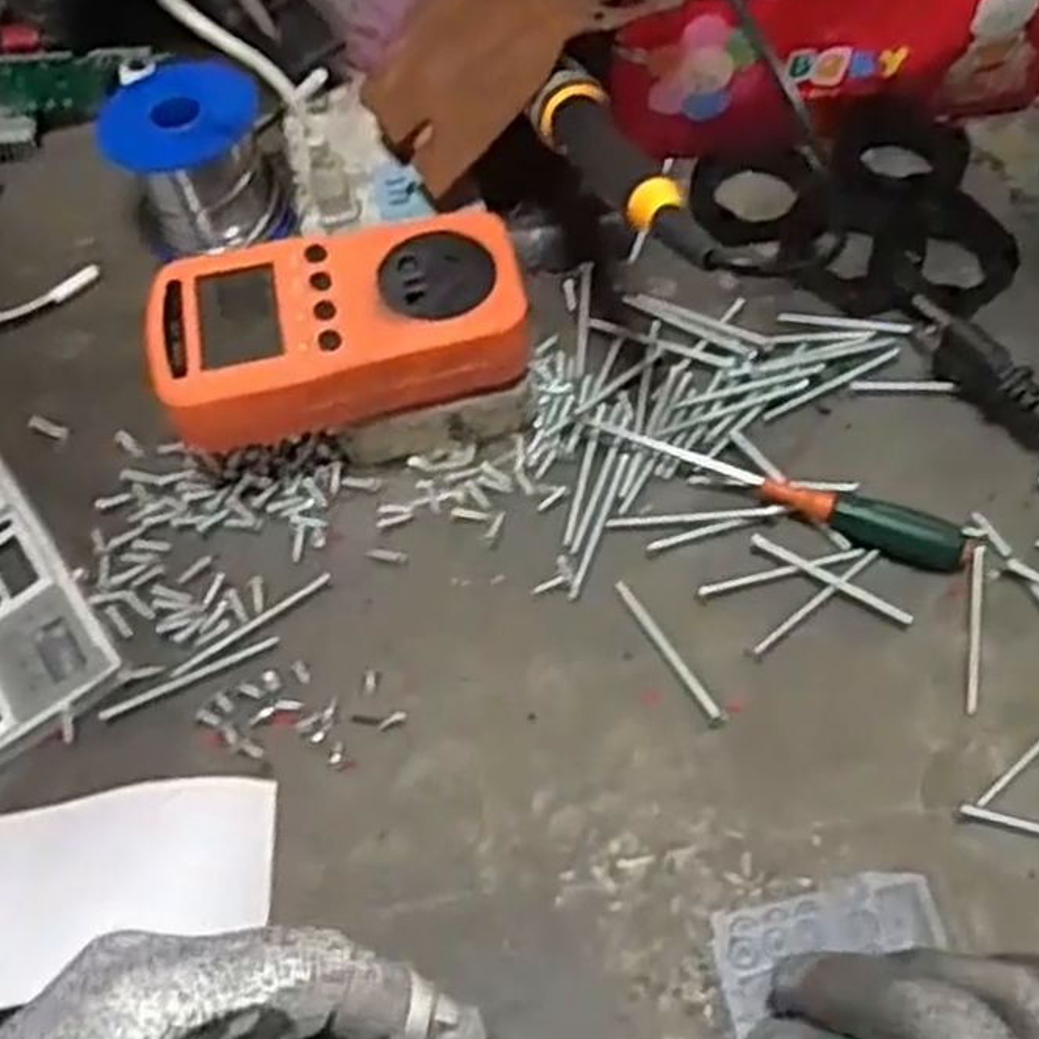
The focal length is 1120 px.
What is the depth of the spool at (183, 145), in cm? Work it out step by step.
Opposite edges: (158, 62), (226, 249)
Physical span parallel to the image plane ≈ 8.5 cm
Apparent span = √((226 - 158)² + (249 - 62)²) = 199 px
Distance from the camera = focal length · physical span / apparent span = 1120 · 8.5 / 199 = 47.8 cm
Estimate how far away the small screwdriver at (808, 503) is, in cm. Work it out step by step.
Opposite edges: (593, 427), (968, 553)
Physical span parallel to the image plane ≈ 14.4 cm
Apparent span = √((968 - 593)² + (553 - 427)²) = 396 px
Distance from the camera = focal length · physical span / apparent span = 1120 · 14.4 / 396 = 40.7 cm
